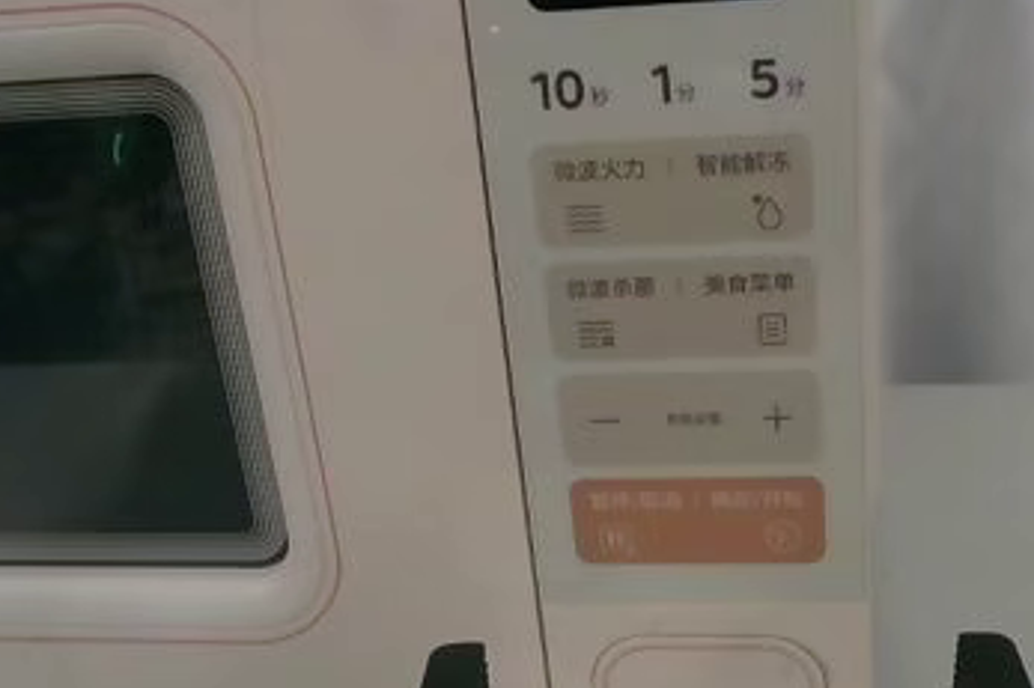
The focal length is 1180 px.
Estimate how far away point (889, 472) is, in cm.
46.3
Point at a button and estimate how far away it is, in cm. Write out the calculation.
Position in the image: (713, 683)
Endpoints: (594, 683), (826, 683)
Apparent size = 826 - 594 = 232 px
True size ≈ 5.7 cm
Distance from the camera = focal length · true size / apparent size = 1180 · 5.7 / 232 = 29.0 cm
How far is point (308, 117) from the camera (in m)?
0.250
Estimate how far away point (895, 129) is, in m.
0.582
